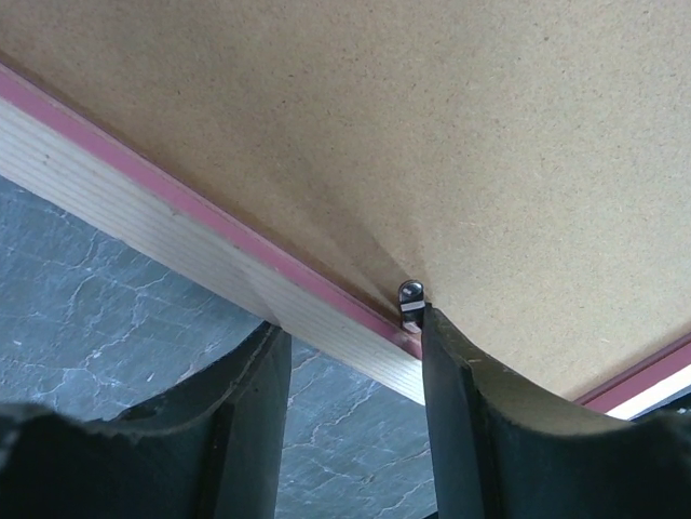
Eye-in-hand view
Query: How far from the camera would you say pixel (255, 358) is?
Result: Roughly 10.2 centimeters.
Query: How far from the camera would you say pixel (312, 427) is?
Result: Roughly 19.8 centimeters.
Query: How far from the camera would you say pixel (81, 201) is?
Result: Roughly 10.3 centimeters.
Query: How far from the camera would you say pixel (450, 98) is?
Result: Roughly 10.6 centimeters.
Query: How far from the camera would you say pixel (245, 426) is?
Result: Roughly 7.9 centimeters.
